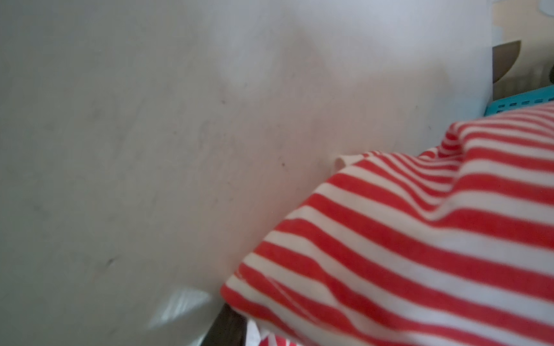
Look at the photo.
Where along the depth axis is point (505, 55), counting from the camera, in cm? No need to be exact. 37 cm
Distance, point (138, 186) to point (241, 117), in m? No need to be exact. 0.04 m
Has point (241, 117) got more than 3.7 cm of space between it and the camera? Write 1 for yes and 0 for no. 1
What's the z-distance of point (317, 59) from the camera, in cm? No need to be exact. 10 cm
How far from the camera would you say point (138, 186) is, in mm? 65 mm
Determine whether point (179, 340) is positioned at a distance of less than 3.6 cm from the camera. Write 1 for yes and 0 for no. 0
